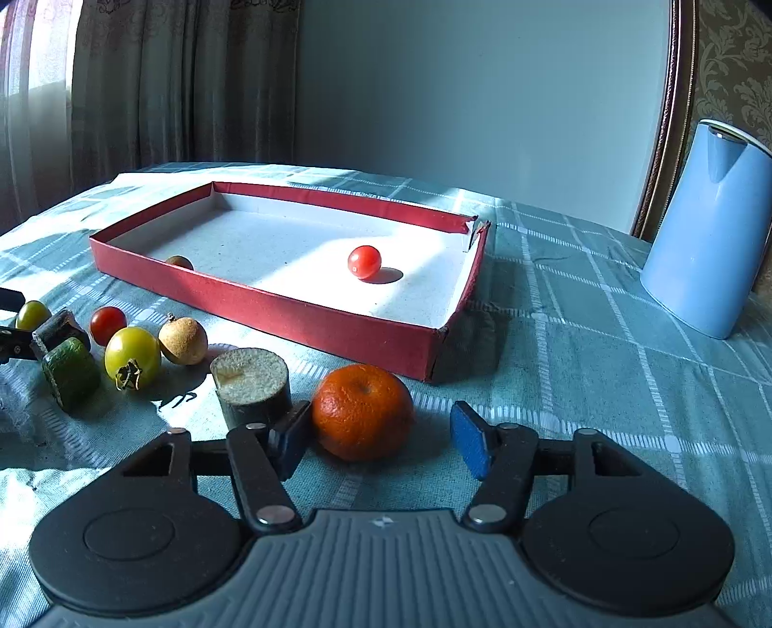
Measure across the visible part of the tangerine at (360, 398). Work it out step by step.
Real span ≈ 4.2 cm
Edge pixels: (354, 364), (371, 461)
Apparent span = sqrt((371 - 354)^2 + (461 - 364)^2) = 98 px
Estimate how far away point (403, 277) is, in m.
0.287
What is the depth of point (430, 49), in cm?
86.7
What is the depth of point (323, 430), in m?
0.139
